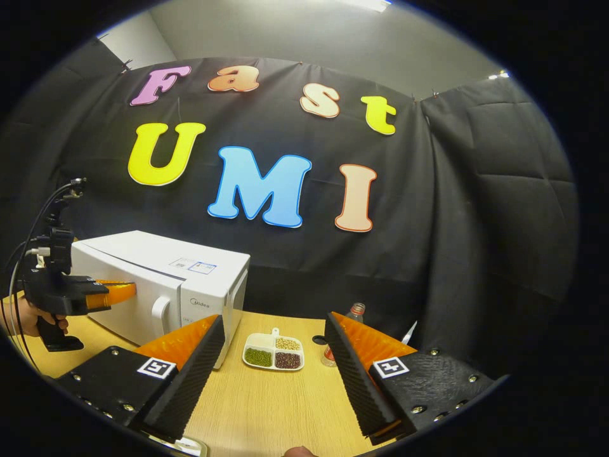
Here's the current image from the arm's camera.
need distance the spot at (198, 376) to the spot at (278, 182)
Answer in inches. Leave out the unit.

28

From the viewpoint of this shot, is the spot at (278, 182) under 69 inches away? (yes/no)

yes

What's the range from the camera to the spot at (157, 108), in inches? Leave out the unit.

23

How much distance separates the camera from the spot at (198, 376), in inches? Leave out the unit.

3

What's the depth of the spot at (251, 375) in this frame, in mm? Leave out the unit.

328

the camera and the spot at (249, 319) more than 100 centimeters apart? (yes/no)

no

